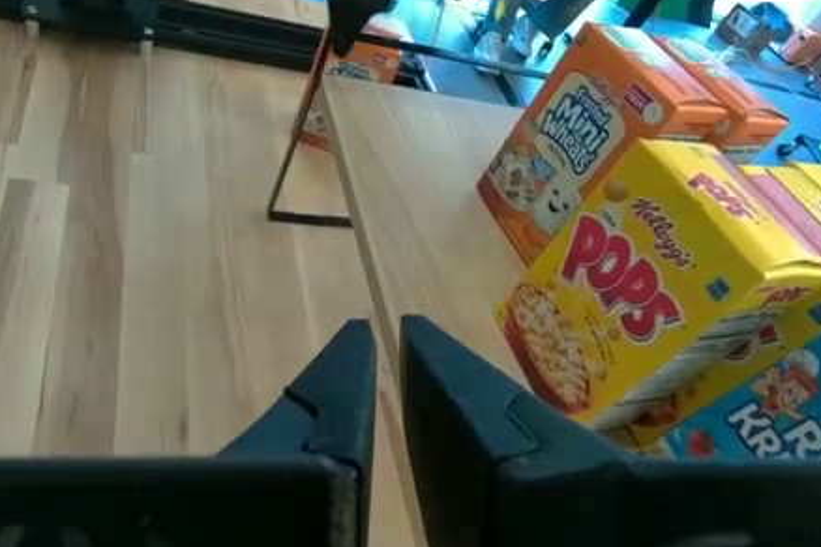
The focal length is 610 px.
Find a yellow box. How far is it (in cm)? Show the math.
Position in the image: (671, 268)
Edge pixels: (575, 216), (712, 362)
Size in pixels = sqrt((712 - 575)^2 + (362 - 216)^2) = 200 px
Actual size ≈ 7.7 cm
Distance = focal length * actual size / size in pixels = 610 * 7.7 / 200 = 23.5 cm
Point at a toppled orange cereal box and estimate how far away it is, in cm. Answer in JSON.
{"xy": [617, 96], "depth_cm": 29.3}
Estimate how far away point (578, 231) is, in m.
0.263
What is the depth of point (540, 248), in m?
0.342
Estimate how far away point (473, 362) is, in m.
0.083
